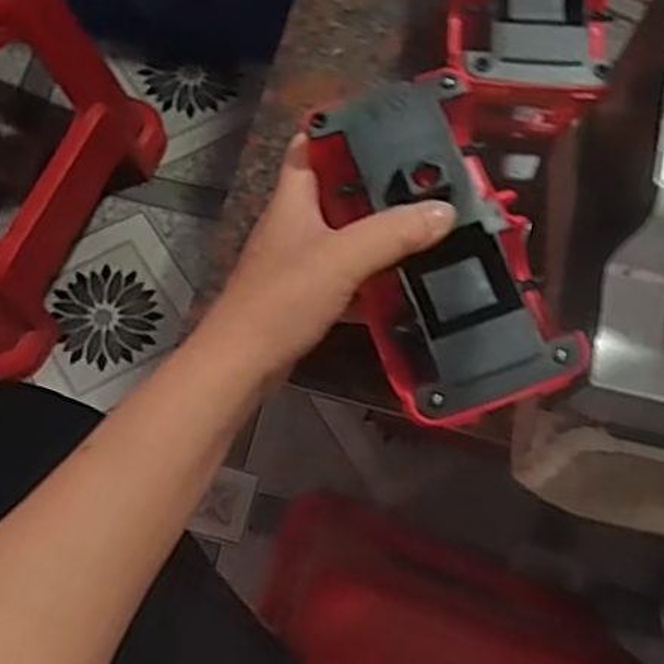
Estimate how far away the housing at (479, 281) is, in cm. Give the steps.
Edge pixels: (361, 95), (511, 404)
Physical size ≈ 15.2 cm
Size in the image = √((511 − 361)² + (404 − 95)²) = 343 px
Focal length ≈ 850 px
Distance = focal length × physical size ÷ size in the image = 850 × 15.2 ÷ 343 = 37.7 cm
